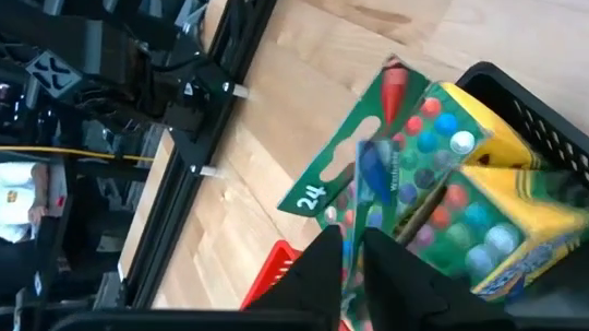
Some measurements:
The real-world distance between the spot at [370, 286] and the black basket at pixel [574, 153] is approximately 10 cm.
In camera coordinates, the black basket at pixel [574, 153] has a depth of 12 cm.
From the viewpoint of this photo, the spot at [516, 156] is 12 cm away.
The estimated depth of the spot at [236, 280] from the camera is 37 cm.
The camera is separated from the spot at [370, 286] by 9 cm.
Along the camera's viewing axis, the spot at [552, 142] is 13 cm out.
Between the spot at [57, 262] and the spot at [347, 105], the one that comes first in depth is the spot at [347, 105].
